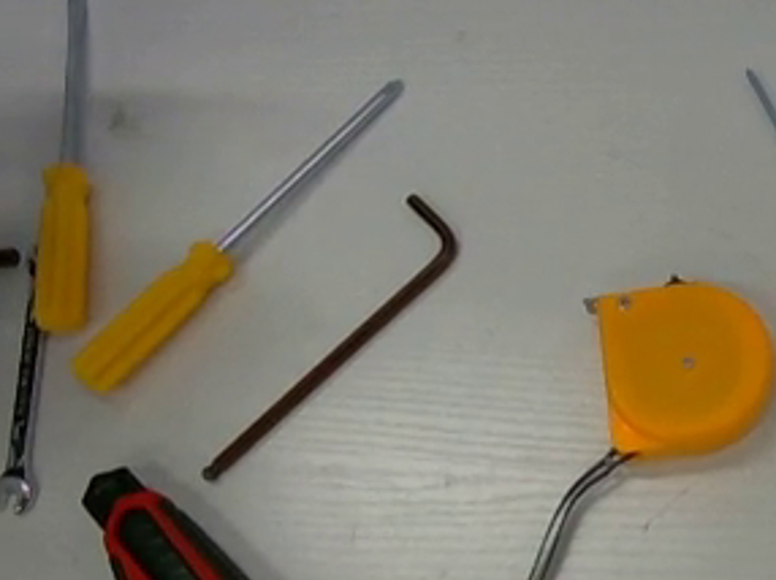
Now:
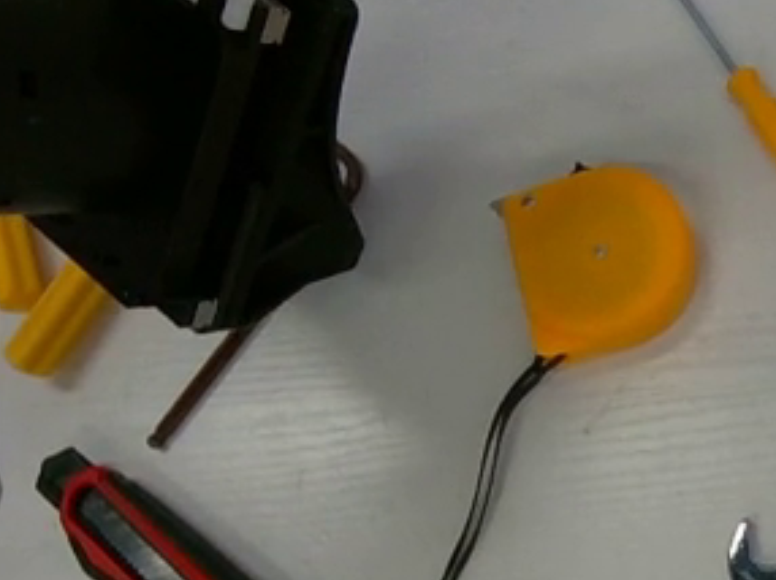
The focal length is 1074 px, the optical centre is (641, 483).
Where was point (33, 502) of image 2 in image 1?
[74, 515]
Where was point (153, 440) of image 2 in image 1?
[207, 472]
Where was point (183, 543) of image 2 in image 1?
[226, 578]
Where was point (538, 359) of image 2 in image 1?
[612, 452]
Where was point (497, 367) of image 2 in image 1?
[571, 454]
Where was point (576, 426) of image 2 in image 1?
[637, 522]
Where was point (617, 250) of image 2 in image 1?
[704, 364]
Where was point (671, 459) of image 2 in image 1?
[726, 566]
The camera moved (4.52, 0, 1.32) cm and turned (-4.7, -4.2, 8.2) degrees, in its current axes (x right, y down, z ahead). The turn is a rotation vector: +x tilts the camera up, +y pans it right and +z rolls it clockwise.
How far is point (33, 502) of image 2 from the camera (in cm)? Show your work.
Match in image 1: (74, 515)
Lens distortion: small
Corrected for the turn = (74, 515) rotated by (4.7, 4.2, -8.2) degrees = (176, 500)
Disparity in x = 176 - 33 = 143 px
Pixels from centre = 176 - 641 = -465 px
Depth = (focal length * move right - pixels from centre * move ahead) / disparity = (1074 * 4.52 - (-465) * 1.32) / 143 = (4854.48 - (-613.8)) / 143 = 5468.28 / 143 = 38.2 cm
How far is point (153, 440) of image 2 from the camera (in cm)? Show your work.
Match in image 1: (207, 472)
Lens distortion: small
Corrected for the turn = (207, 472) rotated by (4.7, 4.2, -8.2) degrees = (292, 440)
Disparity in x = 292 - 153 = 139 px
Pixels from centre = 292 - 641 = -349 px
Depth = (focal length * move right - pixels from centre * move ahead) / disparity = (1074 * 4.52 - (-349) * 1.32) / 139 = (4854.48 - (-460.68)) / 139 = 5315.16 / 139 = 38.2 cm
